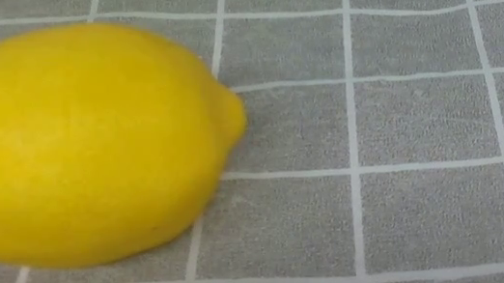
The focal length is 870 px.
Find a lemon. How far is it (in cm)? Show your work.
Position in the image: (65, 143)
Opposite edges: (70, 25), (70, 267)
Size in pixels = 267 - 25 = 242 px
True size ≈ 6.4 cm
Depth = focal length * true size / size in pixels = 870 * 6.4 / 242 = 23.0 cm
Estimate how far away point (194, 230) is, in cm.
25.7
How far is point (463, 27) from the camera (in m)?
0.320
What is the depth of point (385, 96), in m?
0.295
